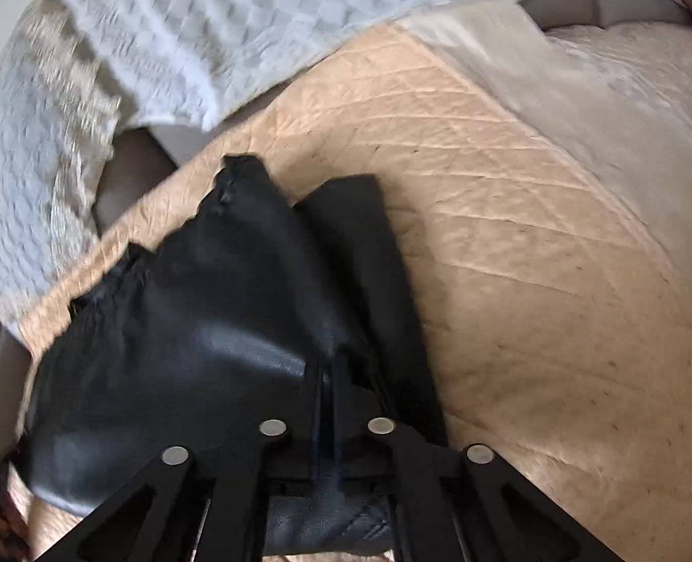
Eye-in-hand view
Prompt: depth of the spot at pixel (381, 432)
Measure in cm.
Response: 7.7 centimeters.

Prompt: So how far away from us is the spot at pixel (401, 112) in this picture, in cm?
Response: 21.3 centimeters.

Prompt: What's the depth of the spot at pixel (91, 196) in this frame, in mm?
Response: 327 millimeters.

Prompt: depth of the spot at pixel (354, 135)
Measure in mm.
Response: 233 millimeters.

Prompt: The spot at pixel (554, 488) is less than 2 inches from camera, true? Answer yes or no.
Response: No.

